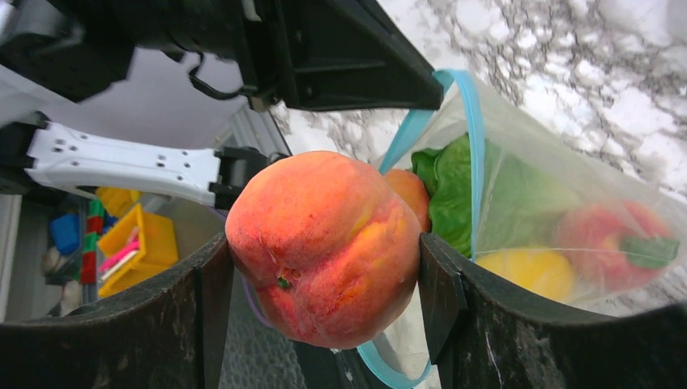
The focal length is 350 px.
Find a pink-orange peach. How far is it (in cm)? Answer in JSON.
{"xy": [322, 227], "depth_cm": 11.3}
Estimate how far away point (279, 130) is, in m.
0.65
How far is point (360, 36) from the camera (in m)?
0.17
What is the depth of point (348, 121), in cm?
56.0
